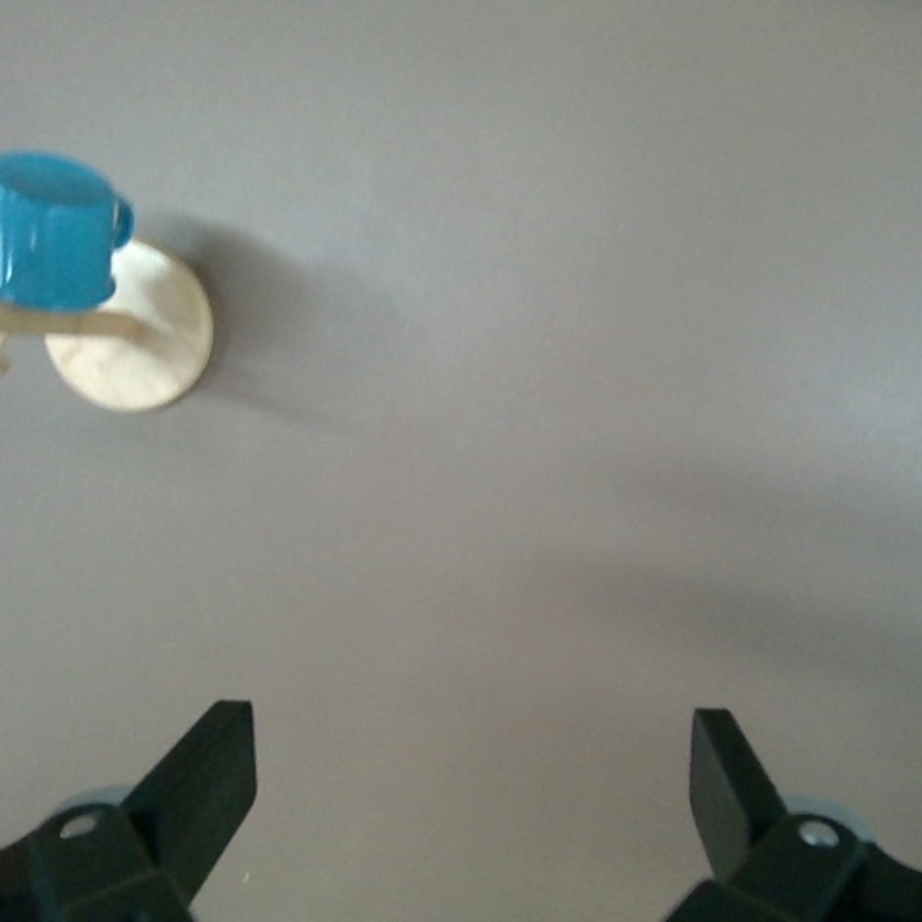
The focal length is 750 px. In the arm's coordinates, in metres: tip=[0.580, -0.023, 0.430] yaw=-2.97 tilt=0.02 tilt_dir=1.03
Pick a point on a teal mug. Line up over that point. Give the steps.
Teal mug: pixel (50, 233)
Going straight down, the gripper lands at: (517, 489)
Offset right in the picture ≈ -0.262 m
Offset up in the picture ≈ 0.174 m
Picture right, in the arm's axes = (cos(yaw), sin(yaw)) = (cos(-2.97), sin(-2.97)) = (-0.985, -0.171)
Picture up, in the arm's axes = (-sin(yaw), cos(yaw)) = (0.171, -0.985)
Move = offset right × picture right + offset up × picture up = -0.262 × (-0.985, -0.171) + 0.174 × (0.171, -0.985) = (0.288, -0.127) m
Goal = tip + move = (0.580, -0.023) + (0.288, -0.127) = (0.868, -0.150) m
Length of the move = √(0.288² + (-0.127)²) = 0.315 m
Lined up to begin with (within 0.02 m)? 0.315 ≥ 0.02, so no
